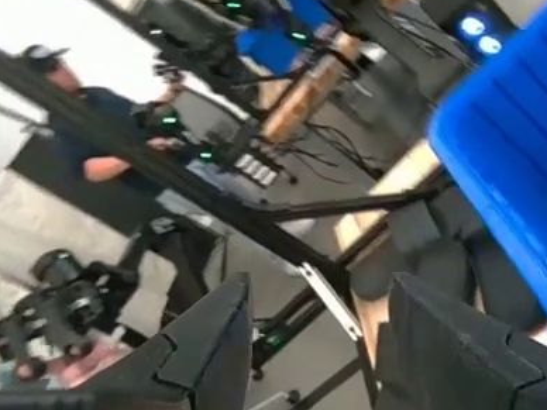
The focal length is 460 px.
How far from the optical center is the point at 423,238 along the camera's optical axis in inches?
26.91

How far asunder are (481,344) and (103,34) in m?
3.874

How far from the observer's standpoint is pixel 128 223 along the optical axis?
343.4 centimetres

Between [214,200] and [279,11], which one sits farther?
[279,11]

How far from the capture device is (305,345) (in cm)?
222.0

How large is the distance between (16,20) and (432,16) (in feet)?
9.297

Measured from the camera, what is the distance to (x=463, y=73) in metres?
0.639

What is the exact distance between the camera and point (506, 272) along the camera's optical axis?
559 millimetres

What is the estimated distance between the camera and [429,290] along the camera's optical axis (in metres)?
0.091

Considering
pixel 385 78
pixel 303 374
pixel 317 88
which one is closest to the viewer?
pixel 317 88

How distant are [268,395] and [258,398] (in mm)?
80

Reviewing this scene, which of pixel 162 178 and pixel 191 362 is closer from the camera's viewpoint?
pixel 191 362

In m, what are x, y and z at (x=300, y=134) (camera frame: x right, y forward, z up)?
(0.108, 1.785, 0.273)

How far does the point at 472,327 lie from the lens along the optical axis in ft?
0.239

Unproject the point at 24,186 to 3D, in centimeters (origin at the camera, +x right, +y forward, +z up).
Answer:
(-170.0, 317.7, 12.4)

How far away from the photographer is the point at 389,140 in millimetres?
2343

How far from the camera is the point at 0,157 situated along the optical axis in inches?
141.71

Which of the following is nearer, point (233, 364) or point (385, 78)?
point (233, 364)

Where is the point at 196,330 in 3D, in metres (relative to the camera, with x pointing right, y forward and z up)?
(-0.013, 0.077, -0.021)

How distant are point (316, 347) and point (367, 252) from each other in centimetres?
143.3

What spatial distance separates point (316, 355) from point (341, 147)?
972 millimetres

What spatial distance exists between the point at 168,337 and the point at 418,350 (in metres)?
0.047

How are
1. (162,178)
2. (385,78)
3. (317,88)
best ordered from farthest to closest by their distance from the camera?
(385,78) → (317,88) → (162,178)
